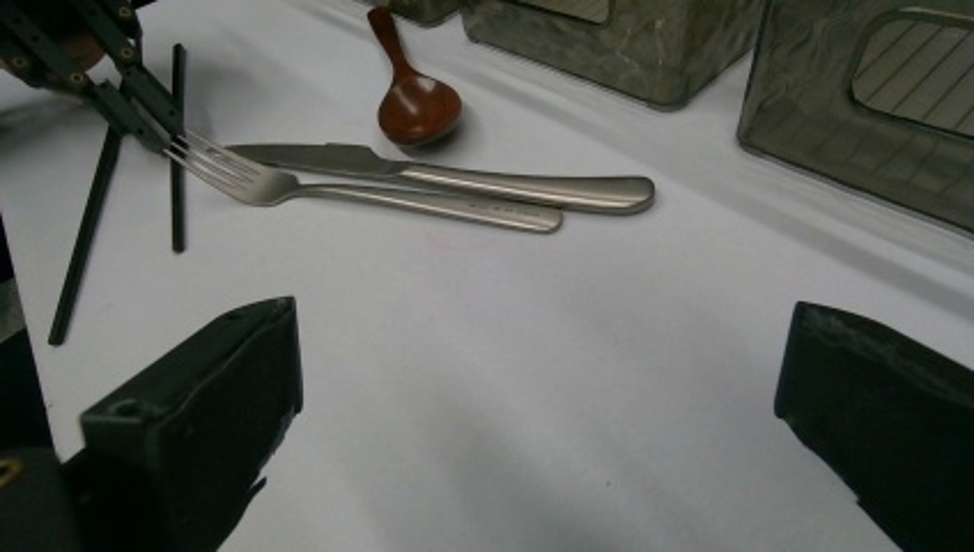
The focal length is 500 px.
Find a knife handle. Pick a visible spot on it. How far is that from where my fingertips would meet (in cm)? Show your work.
Where the fingertips would meet: at (526, 305), depth: about 11.2 cm
Knife handle: at (596, 194), depth: about 19.6 cm
Forward = object depth - fingertip depth = 19.6 - 11.2 = 8.4 cm
Right of the fingertips: about 3.4 cm
Down from the fingertips: about -3.8 cm
Straight-line distance = sqrt(forward^2 + right^2 + down^2) = sqrt(8.4^2 + 3.4^2 + (-3.8)^2) = 9.8 cm
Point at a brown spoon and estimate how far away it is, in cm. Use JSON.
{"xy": [421, 106], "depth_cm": 23.3}
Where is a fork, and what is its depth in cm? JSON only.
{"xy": [258, 185], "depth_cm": 24.5}
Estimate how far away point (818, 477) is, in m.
0.126
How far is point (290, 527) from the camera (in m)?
0.144
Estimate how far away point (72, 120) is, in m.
0.346
